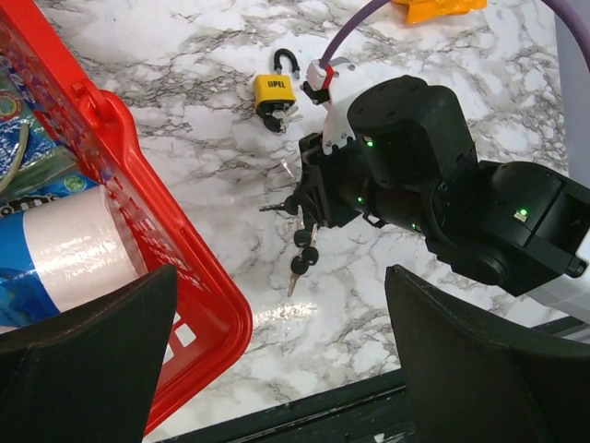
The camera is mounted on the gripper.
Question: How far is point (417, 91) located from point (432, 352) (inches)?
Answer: 7.3 in

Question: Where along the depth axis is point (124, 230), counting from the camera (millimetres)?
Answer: 326 mm

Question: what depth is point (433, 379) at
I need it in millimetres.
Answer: 97 mm

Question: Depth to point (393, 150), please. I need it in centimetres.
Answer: 24.3 cm

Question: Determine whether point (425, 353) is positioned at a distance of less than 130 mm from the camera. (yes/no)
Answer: yes

